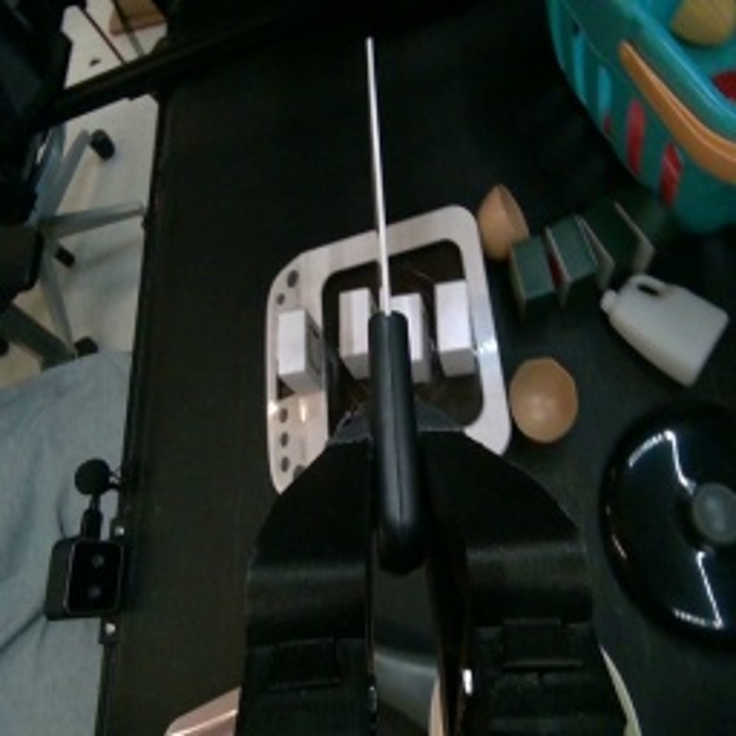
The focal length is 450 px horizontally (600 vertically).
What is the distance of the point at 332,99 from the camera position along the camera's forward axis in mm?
458

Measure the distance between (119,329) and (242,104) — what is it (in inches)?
16.67

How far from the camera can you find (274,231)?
42.9cm

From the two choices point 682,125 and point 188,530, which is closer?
point 682,125

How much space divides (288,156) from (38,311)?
61.2 cm

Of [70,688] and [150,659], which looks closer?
[150,659]

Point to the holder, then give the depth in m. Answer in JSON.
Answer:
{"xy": [493, 346], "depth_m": 0.312}

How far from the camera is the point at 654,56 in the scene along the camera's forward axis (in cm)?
23.4

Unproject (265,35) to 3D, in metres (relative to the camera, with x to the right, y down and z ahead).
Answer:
(-0.118, -0.277, 0.503)

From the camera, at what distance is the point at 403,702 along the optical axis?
10.66 inches

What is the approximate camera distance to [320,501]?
86 millimetres

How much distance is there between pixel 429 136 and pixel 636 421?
0.812 ft

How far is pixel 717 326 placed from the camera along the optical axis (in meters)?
0.281

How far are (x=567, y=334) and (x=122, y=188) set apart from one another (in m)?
0.874

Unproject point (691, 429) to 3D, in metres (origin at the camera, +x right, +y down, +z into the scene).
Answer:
(0.207, 0.031, 0.288)

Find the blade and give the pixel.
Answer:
(378, 205)

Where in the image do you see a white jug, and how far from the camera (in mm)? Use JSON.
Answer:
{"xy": [668, 326], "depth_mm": 291}

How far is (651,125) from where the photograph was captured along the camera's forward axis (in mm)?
263

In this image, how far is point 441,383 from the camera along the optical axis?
1.028ft

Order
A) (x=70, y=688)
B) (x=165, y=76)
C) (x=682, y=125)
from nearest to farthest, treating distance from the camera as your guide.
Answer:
(x=682, y=125)
(x=70, y=688)
(x=165, y=76)
